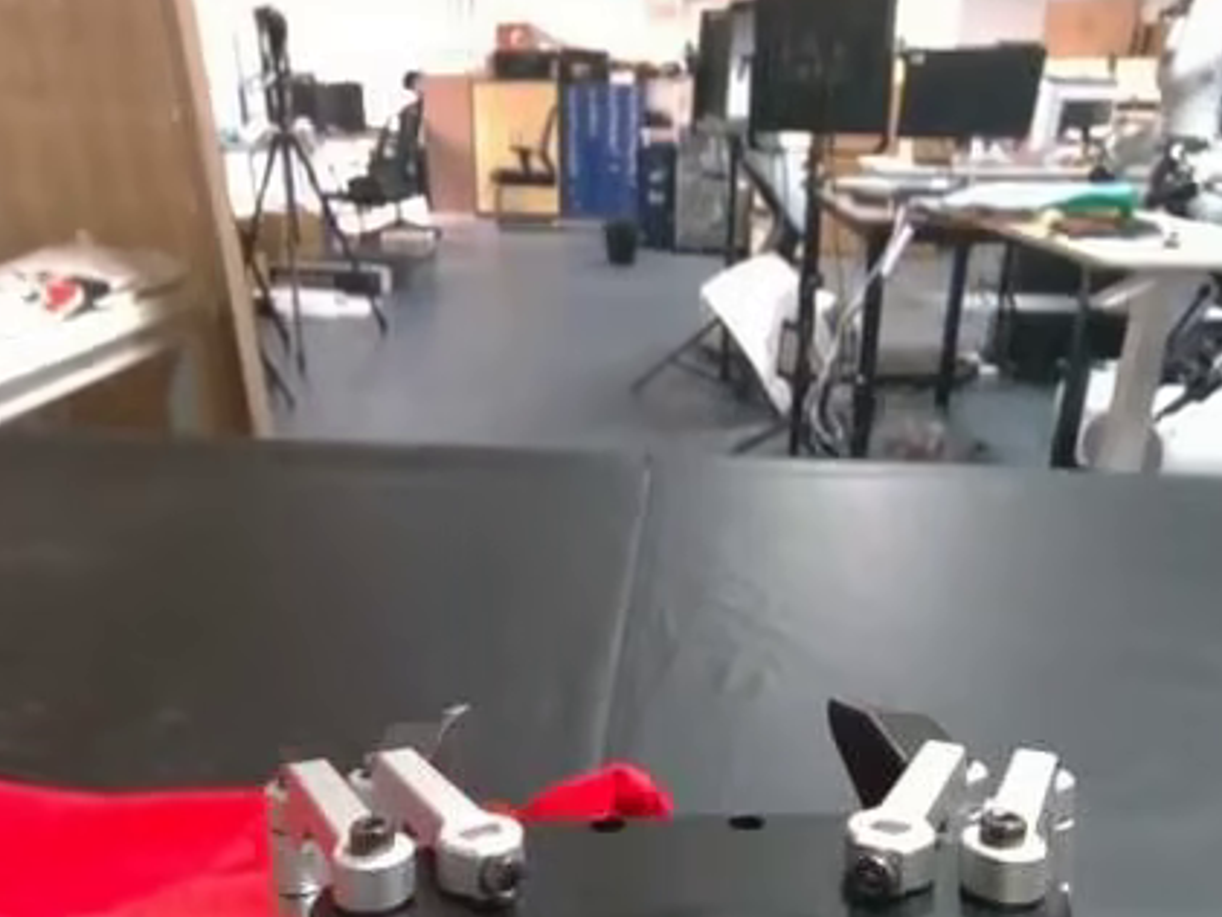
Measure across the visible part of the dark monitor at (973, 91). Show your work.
Actual span ≈ 31.9 cm
Endpoints: (973, 47), (973, 137)
Apparent span = 137 - 47 = 90 px
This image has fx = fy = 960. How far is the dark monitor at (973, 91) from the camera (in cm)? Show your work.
Depth = focal length · actual span / apparent span = 960 · 31.9 / 90 = 340.3 cm
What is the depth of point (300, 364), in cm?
387.2
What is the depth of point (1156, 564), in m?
0.486
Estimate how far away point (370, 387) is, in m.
3.646
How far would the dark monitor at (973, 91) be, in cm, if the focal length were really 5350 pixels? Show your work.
Depth = focal length · actual span / apparent span = 5350 · 31.9 / 90 = 1896.3 cm
